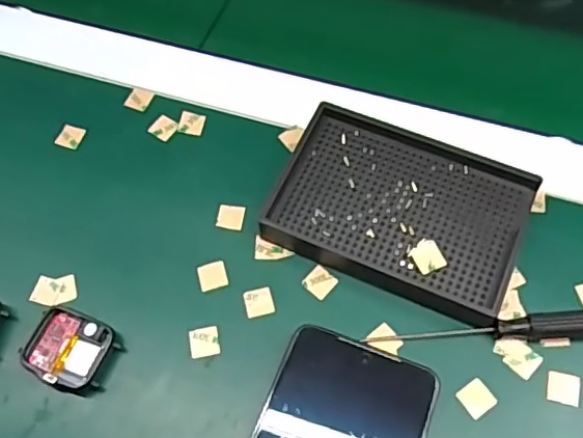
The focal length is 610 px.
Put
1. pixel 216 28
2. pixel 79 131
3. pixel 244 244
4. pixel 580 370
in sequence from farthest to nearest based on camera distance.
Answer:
pixel 216 28 → pixel 79 131 → pixel 244 244 → pixel 580 370

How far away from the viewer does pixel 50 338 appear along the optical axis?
0.330 meters

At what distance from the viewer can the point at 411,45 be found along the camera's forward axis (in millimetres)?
495

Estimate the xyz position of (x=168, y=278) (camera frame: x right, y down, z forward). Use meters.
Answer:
(-0.071, 0.034, 0.353)

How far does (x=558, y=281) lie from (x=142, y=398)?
23.5 centimetres

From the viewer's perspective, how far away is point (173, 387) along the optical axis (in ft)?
1.063

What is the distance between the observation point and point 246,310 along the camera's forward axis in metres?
0.339

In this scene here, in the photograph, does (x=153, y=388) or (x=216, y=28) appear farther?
(x=216, y=28)

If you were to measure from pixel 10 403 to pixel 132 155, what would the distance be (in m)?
0.161

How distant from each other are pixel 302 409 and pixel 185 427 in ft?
0.205

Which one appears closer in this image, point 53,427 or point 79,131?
point 53,427

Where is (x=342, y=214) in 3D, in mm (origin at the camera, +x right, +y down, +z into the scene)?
(29, -3, 349)

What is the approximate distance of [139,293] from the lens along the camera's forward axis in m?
0.352

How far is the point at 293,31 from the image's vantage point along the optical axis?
1.550 ft

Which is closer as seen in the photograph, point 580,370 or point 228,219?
point 580,370

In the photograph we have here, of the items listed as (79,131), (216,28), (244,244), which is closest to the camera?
(244,244)

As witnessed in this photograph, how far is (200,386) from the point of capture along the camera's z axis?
323 mm

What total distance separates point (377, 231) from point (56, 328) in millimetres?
183

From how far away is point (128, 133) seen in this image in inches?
15.72

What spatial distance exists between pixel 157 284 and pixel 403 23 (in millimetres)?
289

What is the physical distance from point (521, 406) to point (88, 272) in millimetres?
248

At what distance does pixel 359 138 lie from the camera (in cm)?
37.0

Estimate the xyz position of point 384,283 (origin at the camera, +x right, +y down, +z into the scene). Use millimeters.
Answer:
(52, 36, 345)
